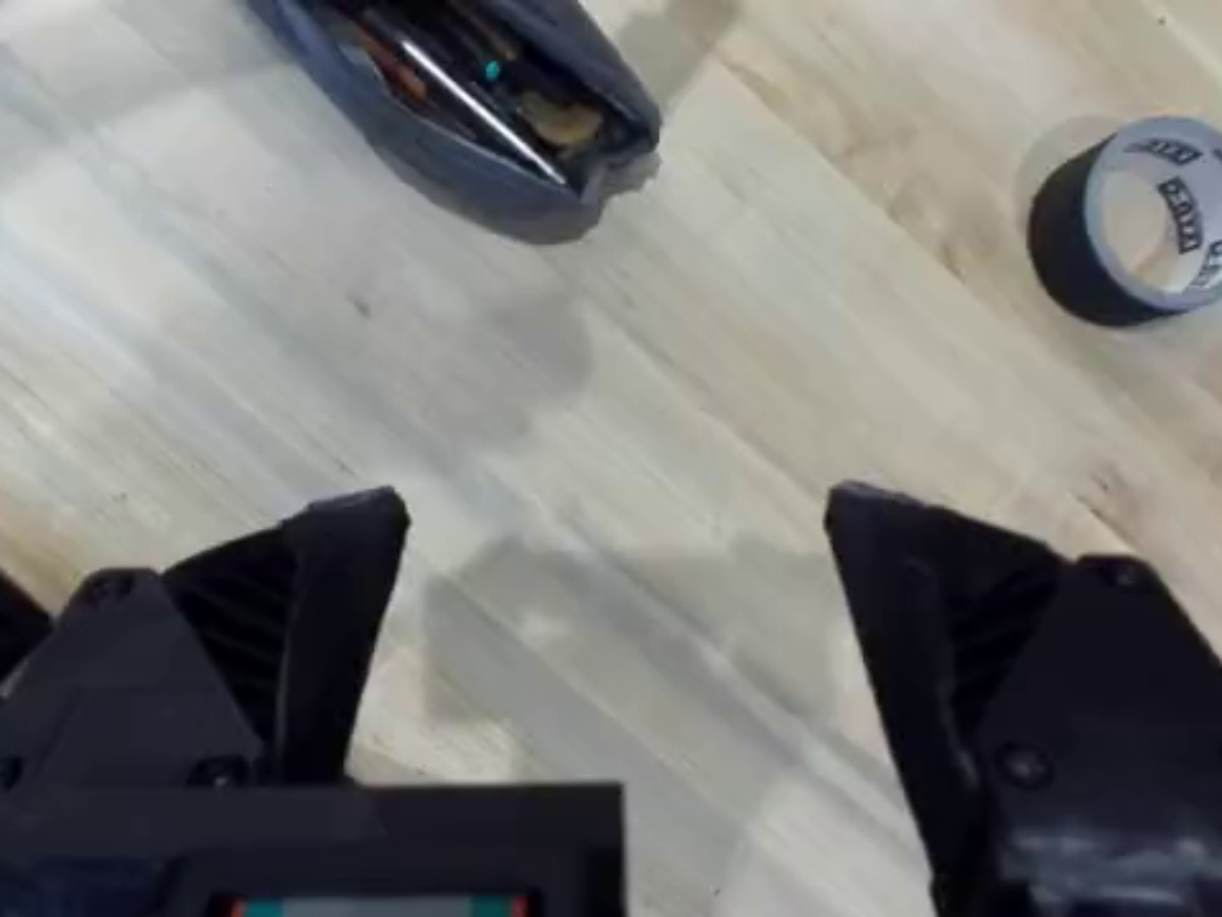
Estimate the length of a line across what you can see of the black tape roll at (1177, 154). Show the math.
Actual size ~ 8.9 cm
Opposite edges: (1105, 142), (1189, 310)
Apparent size = sqrt((1189 - 1105)**2 + (310 - 142)**2) = 188 px
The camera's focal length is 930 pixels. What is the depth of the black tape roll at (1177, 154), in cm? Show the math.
Distance from the camera = focal length * actual size / apparent size = 930 * 8.9 / 188 = 44.0 cm
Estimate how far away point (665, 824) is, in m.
0.448
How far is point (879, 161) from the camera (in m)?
0.475
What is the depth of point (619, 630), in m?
0.450
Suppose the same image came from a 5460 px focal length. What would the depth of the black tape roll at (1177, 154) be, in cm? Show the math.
Distance from the camera = focal length * actual size / apparent size = 5460 * 8.9 / 188 = 258.5 cm
